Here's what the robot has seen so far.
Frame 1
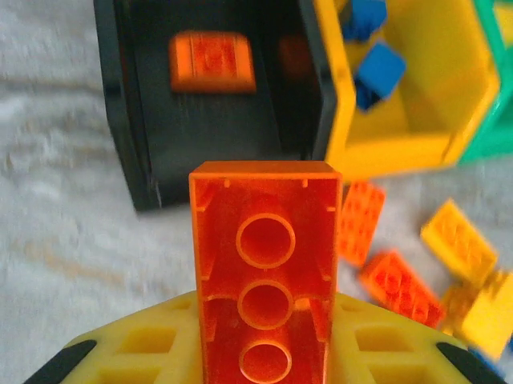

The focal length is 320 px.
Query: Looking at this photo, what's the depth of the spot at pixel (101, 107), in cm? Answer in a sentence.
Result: It's roughly 22.2 cm from the lens.
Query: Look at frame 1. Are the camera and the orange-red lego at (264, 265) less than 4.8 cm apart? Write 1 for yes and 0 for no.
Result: 0
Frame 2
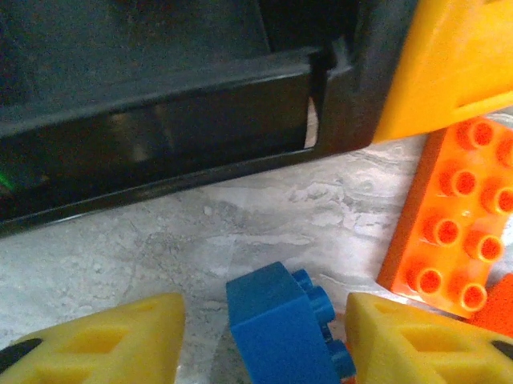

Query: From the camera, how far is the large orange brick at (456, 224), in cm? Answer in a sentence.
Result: It's roughly 9.7 cm from the lens.
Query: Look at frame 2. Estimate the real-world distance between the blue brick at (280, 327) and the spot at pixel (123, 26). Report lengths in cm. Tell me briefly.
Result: Just about 9.4 cm.
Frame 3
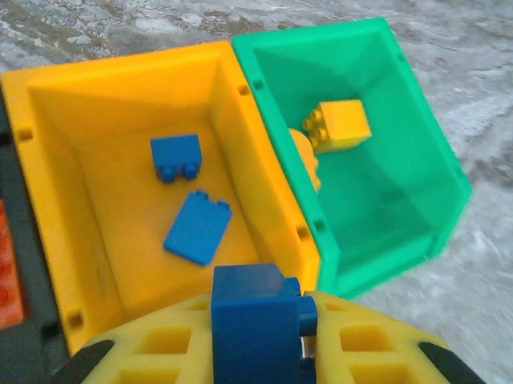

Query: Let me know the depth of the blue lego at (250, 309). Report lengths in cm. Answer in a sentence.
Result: It's roughly 6.8 cm from the lens.
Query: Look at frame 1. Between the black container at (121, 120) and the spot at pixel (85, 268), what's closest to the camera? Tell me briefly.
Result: The black container at (121, 120), by the look of it.
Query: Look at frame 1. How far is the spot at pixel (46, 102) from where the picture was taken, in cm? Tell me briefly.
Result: Estimated at 21.3 cm.
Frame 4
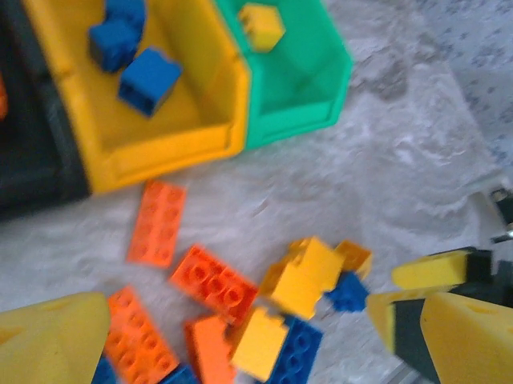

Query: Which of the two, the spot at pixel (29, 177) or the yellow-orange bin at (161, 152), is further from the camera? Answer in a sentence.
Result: The yellow-orange bin at (161, 152), it's more distant.
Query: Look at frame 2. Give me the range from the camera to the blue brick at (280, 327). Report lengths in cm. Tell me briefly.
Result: About 7.4 cm from the camera.
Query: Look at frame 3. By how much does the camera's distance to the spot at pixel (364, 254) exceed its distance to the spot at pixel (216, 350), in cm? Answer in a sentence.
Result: My estimate is 17.2 cm.
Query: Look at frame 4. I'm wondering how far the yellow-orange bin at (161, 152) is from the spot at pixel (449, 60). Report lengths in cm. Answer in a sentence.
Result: That's roughly 64.3 cm.
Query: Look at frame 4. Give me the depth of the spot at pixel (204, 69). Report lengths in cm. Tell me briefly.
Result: Estimated at 26.0 cm.
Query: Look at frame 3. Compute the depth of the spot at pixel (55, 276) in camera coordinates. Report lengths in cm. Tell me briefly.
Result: Somewhere near 13.4 cm.
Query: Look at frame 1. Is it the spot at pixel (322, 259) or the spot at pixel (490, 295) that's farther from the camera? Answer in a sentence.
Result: My answer is the spot at pixel (490, 295).
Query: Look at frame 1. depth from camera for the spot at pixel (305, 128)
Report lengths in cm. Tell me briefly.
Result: Around 20.1 cm.
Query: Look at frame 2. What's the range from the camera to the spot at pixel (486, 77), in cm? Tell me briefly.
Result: Looks like 6.7 cm.
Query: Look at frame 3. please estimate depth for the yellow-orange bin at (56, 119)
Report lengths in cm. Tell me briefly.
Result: About 17.9 cm.
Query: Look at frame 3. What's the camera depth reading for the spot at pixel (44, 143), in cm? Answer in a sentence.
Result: The spot at pixel (44, 143) sits about 15.1 cm away.
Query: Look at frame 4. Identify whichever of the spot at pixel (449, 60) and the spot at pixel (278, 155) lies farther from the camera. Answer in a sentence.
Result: I think the spot at pixel (449, 60).
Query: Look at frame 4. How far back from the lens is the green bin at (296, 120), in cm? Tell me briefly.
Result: 29.4 cm.
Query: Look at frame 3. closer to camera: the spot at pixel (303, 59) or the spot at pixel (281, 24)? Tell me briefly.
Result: The spot at pixel (303, 59), I think.
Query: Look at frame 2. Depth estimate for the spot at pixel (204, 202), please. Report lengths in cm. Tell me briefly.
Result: Looks like 9.9 cm.
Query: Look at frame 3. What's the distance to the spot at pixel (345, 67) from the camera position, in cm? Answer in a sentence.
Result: It's 25.1 cm away.
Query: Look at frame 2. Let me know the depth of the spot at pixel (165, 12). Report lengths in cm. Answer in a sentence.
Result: I'd estimate 9.3 cm.
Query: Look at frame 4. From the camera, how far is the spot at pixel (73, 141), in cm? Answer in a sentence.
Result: The depth is 17.9 cm.
